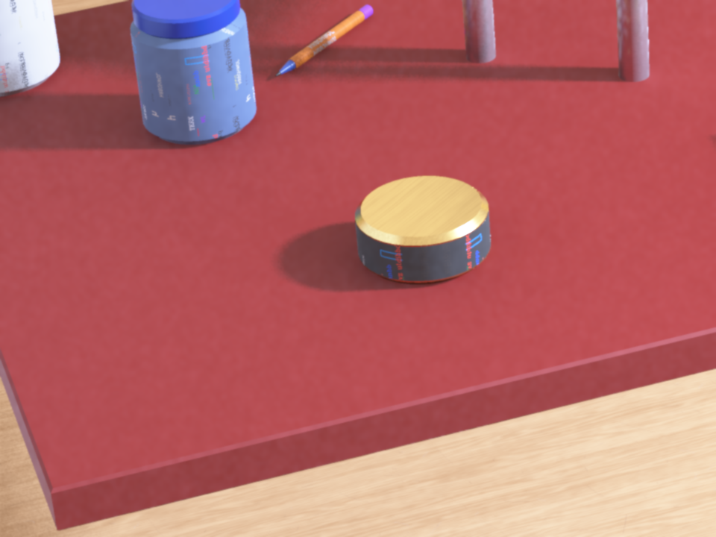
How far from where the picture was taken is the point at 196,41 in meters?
1.848

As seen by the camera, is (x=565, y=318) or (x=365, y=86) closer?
(x=565, y=318)

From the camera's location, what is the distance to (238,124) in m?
1.891

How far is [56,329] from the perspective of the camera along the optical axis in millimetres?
1697

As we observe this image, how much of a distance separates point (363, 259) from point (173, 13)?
0.247m

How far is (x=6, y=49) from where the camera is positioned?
195.6cm

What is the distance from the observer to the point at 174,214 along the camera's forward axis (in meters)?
1.810

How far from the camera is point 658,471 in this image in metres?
2.648

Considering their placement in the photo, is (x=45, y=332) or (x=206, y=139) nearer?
(x=45, y=332)

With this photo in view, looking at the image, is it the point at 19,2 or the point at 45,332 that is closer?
the point at 45,332

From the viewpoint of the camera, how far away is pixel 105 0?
368.4 cm

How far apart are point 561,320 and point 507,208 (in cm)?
14.4

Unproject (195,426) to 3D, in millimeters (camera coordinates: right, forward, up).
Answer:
(-95, 1592, -92)

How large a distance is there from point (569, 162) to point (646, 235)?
11.2 cm

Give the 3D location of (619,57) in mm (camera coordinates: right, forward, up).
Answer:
(184, 1916, 149)

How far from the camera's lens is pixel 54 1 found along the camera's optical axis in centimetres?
369.5

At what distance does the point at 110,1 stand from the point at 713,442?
1.323m
